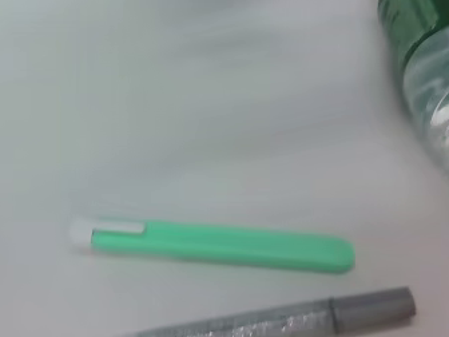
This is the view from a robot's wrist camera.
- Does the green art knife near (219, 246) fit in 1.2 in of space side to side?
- yes
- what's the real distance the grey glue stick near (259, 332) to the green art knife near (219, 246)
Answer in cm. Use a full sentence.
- distance from the grey glue stick near (259, 332) to the green art knife near (219, 246) is roughly 4.6 cm
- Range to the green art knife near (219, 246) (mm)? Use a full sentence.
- In this image, the depth of the green art knife near (219, 246) is roughly 363 mm.
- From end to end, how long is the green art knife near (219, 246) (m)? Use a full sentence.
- From one end to the other, the green art knife near (219, 246) is roughly 0.129 m.
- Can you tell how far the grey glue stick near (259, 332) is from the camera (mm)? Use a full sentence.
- Measured from the camera, the grey glue stick near (259, 332) is 328 mm away.
